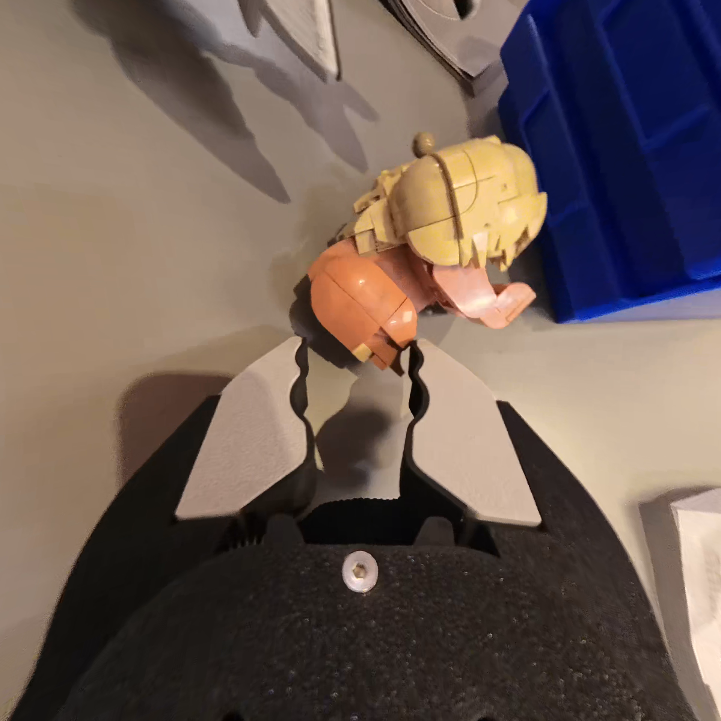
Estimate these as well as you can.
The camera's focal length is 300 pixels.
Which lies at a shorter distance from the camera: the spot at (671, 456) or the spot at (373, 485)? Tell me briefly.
The spot at (373, 485), I think.
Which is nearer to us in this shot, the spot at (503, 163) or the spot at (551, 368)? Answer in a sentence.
The spot at (503, 163) is closer.
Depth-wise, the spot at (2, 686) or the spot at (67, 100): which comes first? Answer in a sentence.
The spot at (2, 686) is closer to the camera.
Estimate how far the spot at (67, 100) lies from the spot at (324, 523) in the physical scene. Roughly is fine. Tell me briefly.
Looks like 23 cm.
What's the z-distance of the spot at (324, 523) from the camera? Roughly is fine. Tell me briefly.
Depth: 13 cm.
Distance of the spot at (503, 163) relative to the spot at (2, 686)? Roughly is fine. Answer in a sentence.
The distance is about 24 cm.
